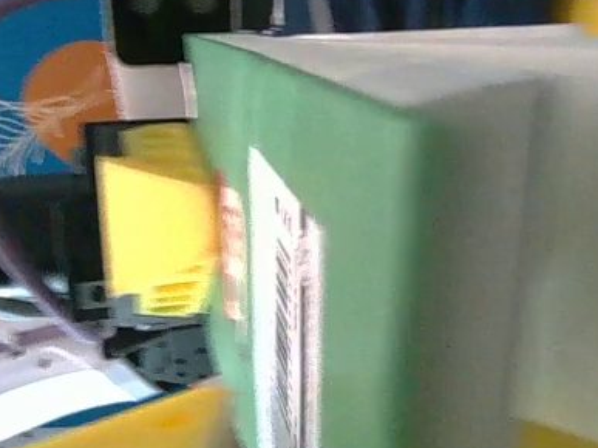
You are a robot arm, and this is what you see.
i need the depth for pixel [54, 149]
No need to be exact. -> Approximately 77 centimeters.
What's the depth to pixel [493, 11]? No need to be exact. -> Approximately 26 centimeters.
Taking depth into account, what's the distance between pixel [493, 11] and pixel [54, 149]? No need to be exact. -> Approximately 64 centimeters.
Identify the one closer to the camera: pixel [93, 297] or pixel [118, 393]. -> Pixel [93, 297].
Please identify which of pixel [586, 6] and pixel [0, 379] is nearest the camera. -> Pixel [586, 6].
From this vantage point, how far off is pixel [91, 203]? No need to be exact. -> Approximately 20 centimeters.
